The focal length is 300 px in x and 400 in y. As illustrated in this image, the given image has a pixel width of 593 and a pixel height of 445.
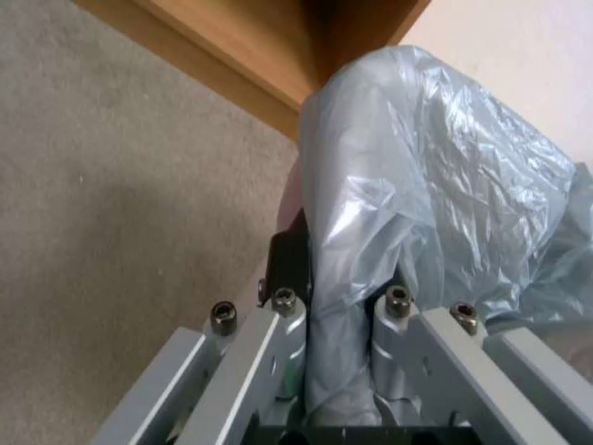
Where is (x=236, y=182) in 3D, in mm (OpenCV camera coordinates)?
(-81, -42, 401)

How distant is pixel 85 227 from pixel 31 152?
0.244 ft

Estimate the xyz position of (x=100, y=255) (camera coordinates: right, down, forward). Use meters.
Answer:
(-0.190, 0.022, 0.289)

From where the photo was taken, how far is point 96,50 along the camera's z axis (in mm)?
355

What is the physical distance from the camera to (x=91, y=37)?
358 mm

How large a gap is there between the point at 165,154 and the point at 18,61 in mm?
154

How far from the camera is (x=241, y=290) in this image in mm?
353

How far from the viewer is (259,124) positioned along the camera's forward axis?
17.96 inches

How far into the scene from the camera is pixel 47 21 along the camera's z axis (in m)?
0.337

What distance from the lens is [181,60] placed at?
1.334 feet

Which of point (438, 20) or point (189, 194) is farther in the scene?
point (438, 20)

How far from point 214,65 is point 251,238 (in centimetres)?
18.8

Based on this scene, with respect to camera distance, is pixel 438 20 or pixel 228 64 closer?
pixel 228 64

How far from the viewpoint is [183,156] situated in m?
0.372

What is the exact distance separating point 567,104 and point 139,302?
109.2 centimetres

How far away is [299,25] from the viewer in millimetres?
482

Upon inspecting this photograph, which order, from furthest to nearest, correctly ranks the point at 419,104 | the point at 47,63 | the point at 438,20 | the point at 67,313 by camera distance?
the point at 438,20 → the point at 47,63 → the point at 67,313 → the point at 419,104

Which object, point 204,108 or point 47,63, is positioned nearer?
point 47,63

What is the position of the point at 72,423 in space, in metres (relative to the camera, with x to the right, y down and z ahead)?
(-0.179, 0.119, 0.239)

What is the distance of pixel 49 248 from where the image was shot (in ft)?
0.885

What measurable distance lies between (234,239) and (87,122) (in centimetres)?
18.6

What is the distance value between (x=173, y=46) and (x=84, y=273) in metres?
0.246

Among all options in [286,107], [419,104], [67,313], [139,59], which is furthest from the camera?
[286,107]
